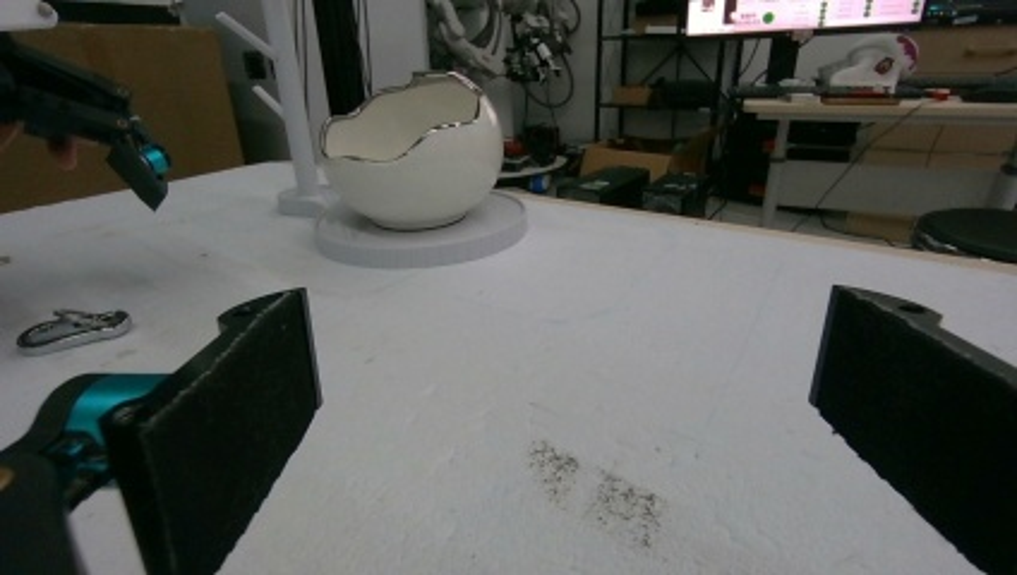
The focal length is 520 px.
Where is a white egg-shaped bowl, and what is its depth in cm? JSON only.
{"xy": [411, 149], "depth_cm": 32.9}
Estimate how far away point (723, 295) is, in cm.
29.3
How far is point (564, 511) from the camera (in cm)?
16.1
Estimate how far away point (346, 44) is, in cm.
141.0
